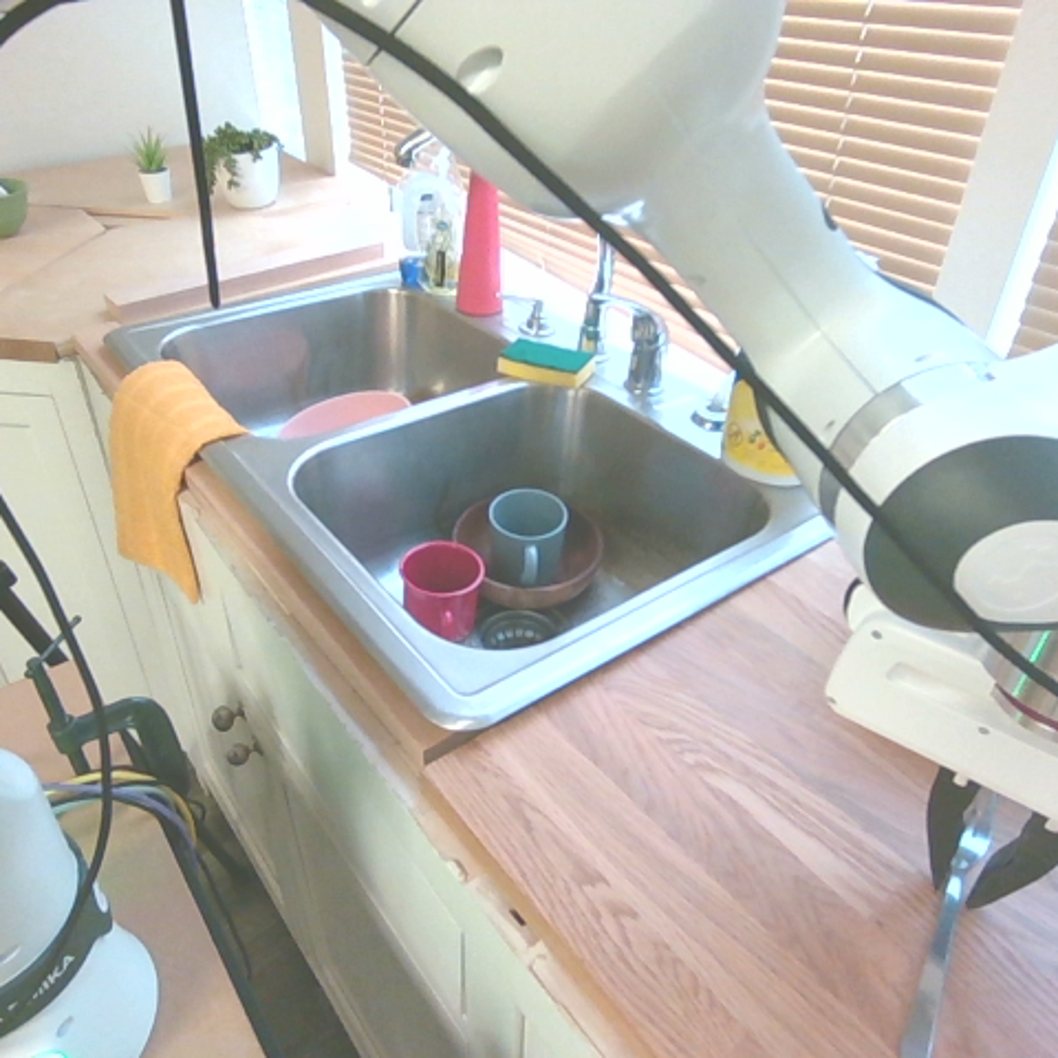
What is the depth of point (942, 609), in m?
0.307
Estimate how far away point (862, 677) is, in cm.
45.1
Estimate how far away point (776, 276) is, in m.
0.362
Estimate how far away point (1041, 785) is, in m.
0.409
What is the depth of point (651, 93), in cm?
21.6
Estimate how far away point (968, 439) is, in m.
0.288
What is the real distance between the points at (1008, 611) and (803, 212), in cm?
17.2
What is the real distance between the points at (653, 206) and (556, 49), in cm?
11.4
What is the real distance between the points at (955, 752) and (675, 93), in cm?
36.3
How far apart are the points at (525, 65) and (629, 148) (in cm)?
3.7
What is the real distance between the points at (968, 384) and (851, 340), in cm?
6.6
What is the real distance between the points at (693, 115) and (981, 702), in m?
0.326
